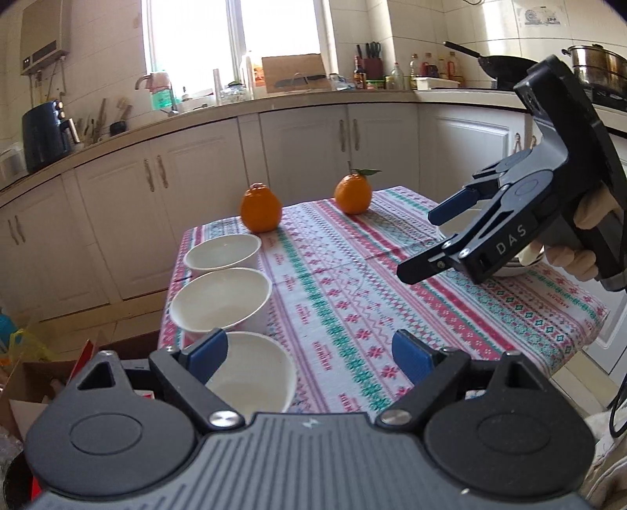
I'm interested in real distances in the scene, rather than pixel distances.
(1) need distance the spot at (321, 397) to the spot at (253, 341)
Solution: Roughly 7 centimetres.
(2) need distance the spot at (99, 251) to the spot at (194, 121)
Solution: Roughly 70 centimetres.
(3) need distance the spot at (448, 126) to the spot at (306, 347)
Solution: Roughly 114 centimetres.
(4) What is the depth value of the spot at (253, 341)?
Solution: Roughly 23 centimetres.
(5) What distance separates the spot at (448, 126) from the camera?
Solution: Roughly 102 centimetres.
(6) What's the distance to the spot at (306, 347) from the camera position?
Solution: Roughly 28 centimetres.
